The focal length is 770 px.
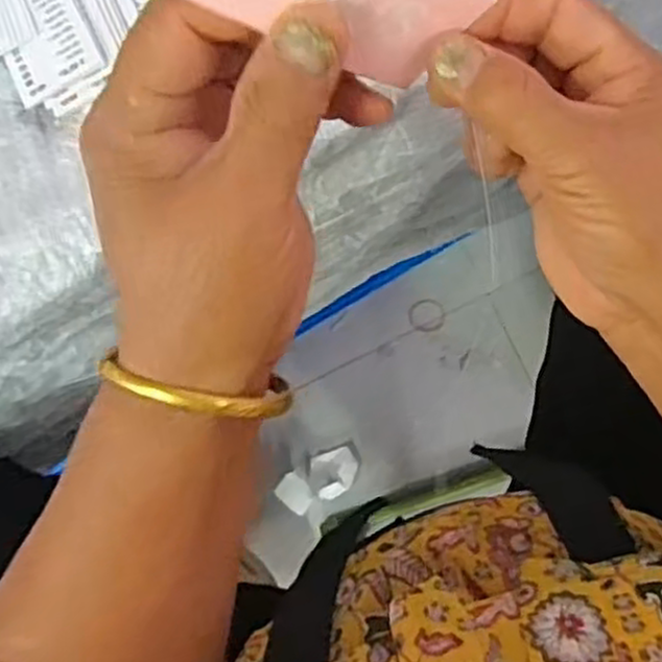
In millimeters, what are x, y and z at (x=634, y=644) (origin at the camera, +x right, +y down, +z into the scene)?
(97, 99, 246)

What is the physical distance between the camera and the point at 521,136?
227mm

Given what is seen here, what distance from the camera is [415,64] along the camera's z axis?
0.787 feet

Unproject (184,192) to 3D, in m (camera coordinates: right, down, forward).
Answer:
(-0.039, -0.039, 0.222)

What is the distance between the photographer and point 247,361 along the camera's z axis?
0.253 meters

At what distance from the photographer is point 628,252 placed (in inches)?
8.80

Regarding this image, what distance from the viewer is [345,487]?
2.876 feet

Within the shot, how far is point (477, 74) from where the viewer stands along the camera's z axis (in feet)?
0.750

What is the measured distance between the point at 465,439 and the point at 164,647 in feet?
2.058

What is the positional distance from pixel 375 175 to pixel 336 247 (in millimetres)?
92

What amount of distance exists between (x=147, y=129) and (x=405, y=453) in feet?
2.306

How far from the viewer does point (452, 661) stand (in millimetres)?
261

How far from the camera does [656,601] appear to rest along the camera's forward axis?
26.0 cm

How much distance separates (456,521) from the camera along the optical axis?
360 mm

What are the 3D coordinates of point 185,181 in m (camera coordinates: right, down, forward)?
(-0.038, -0.043, 0.222)
